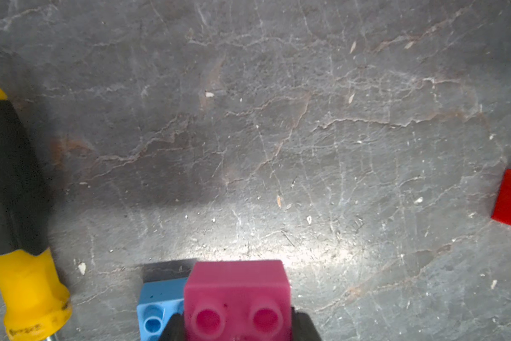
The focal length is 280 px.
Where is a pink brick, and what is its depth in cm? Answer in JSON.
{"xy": [236, 294], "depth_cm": 8.3}
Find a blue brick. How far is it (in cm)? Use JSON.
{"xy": [163, 294], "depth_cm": 14.4}
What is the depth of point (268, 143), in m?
0.151
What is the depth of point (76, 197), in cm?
14.1
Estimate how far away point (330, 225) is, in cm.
16.6
